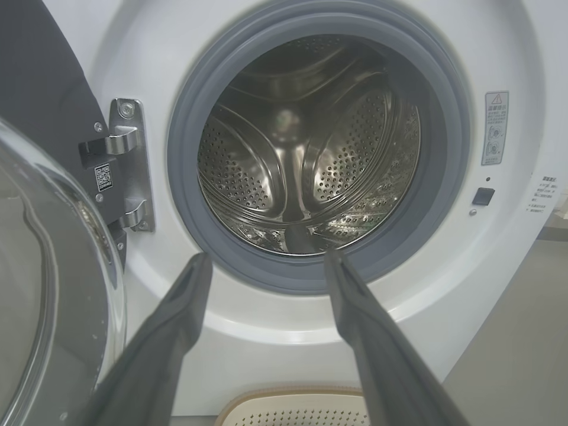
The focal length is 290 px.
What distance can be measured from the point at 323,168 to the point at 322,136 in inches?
2.66

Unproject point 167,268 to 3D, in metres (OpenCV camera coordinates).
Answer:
(-0.142, 0.068, 0.352)

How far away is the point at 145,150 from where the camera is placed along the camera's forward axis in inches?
11.23

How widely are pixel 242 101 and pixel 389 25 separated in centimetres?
38.9

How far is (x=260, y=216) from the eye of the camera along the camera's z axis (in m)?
0.685

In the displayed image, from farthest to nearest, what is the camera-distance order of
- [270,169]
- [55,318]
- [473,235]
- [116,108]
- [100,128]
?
[270,169] > [473,235] > [116,108] > [100,128] > [55,318]

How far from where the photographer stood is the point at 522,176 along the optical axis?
34.1 cm

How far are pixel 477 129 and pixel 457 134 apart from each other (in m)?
0.024

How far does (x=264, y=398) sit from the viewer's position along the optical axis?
0.429 m

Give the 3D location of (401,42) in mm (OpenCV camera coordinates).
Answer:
(107, -155, 272)

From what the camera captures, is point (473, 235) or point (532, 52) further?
point (473, 235)

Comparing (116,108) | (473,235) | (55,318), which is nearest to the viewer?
(55,318)

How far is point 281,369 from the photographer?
43.8cm

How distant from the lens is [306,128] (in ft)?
2.059

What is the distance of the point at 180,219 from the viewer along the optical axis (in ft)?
1.076

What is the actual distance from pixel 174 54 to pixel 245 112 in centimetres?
36.6

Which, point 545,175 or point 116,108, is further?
point 545,175

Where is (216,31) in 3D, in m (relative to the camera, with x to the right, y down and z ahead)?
(-0.058, -0.156, 0.254)

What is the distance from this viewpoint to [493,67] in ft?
0.960

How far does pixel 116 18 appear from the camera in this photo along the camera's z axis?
0.227 meters

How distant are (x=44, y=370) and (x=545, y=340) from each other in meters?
1.106

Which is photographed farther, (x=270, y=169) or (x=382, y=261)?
(x=270, y=169)

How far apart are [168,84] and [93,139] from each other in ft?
0.282
